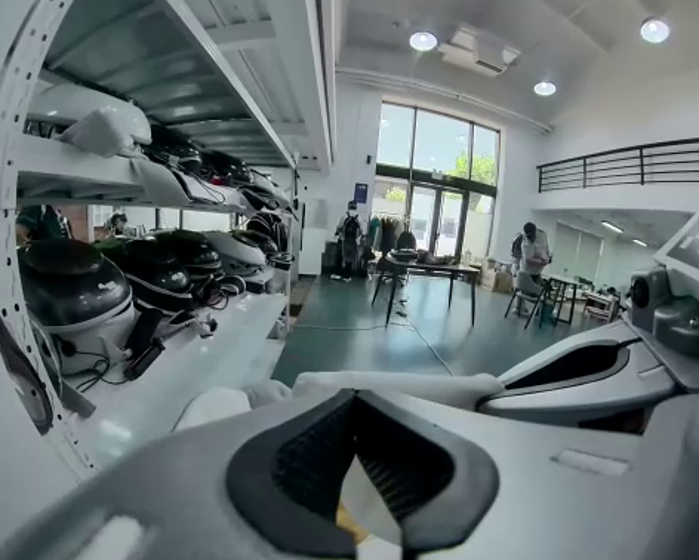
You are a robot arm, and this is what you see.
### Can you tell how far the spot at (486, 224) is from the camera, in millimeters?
Approximately 5353 millimeters.

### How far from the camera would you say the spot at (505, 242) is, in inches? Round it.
Close to 202 inches.

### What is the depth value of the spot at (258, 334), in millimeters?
The spot at (258, 334) sits about 1393 millimeters away.

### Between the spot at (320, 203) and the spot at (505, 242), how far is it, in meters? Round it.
Just about 4.80 meters.

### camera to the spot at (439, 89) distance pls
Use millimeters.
Somewhere near 3988 millimeters.

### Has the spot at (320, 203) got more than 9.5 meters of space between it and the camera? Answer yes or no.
no

